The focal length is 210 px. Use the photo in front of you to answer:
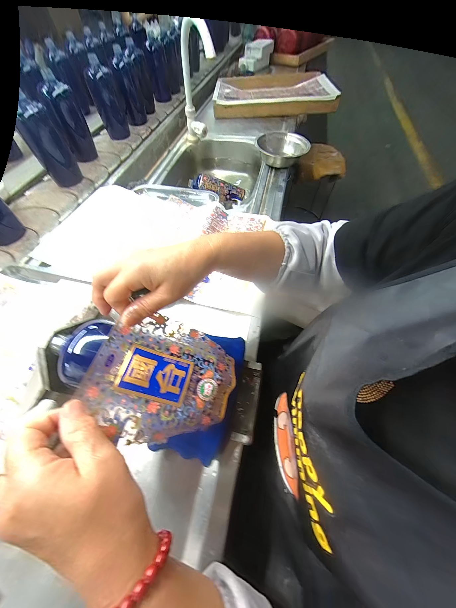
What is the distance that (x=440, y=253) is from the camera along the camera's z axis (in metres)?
0.171

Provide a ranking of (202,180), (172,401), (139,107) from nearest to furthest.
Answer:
(172,401) → (202,180) → (139,107)

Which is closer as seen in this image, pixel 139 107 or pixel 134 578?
pixel 134 578

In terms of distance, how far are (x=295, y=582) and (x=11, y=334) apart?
0.575 meters

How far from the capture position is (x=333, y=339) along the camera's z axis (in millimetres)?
213

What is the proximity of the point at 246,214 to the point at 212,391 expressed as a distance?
17.82 inches

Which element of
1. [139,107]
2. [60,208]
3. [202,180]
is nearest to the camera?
[60,208]

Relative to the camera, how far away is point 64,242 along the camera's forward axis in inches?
19.12

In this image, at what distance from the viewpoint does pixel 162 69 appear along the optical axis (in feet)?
2.864

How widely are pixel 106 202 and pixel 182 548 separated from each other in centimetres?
70.4

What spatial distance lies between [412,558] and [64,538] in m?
0.200

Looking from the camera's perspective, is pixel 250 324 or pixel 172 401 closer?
pixel 172 401

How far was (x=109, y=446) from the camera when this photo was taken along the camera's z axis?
0.511 feet

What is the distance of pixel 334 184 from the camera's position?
52.20 inches

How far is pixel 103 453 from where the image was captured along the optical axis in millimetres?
150

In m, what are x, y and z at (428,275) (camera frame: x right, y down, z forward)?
(0.166, -0.023, 0.173)

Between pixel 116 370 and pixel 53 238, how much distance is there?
18.26 inches

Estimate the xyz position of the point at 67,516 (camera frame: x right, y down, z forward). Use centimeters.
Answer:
(-9.5, 12.5, 12.3)

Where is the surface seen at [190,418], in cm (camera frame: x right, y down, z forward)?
(-3.8, 11.8, 21.6)

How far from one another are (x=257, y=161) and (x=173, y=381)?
93.7cm

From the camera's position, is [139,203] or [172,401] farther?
[139,203]

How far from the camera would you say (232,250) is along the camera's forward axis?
23.4 cm

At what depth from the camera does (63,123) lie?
60.6 cm
